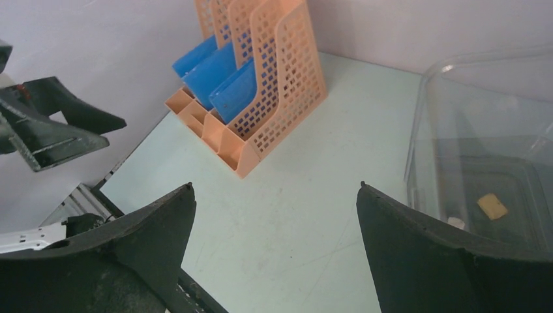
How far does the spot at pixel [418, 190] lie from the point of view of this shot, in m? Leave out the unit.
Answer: 0.402
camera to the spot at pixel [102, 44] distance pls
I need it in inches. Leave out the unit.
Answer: 30.0
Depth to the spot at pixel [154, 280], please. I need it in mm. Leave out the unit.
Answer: 98
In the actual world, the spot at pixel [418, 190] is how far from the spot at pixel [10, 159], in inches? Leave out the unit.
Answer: 36.8
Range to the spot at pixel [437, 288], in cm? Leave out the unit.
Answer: 7.4
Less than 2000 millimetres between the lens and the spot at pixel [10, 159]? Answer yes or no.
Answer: Yes.
